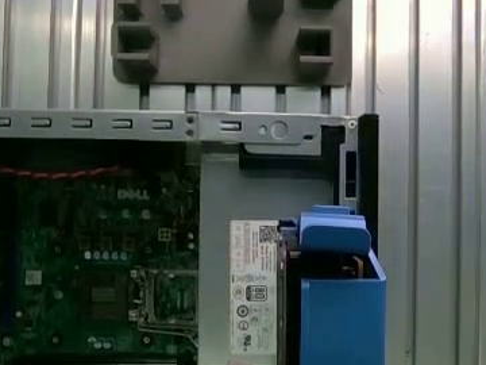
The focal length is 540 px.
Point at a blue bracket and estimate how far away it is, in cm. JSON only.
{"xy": [342, 338], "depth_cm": 12.3}
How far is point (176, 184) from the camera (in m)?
0.44
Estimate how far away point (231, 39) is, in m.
0.46
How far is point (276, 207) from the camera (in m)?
0.31
